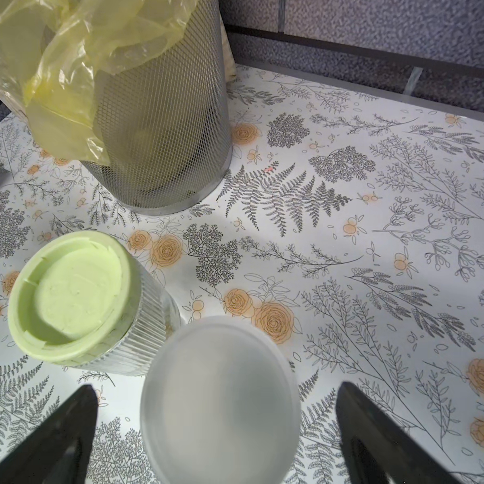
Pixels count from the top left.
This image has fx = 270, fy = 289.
Q: If I push the yellow bag located at (38, 47) from its left side, will it move away from the centre or toward the centre of the photo?
A: toward the centre
Q: Would shoving the green lid leftward bring it closer to the middle of the picture?
A: no
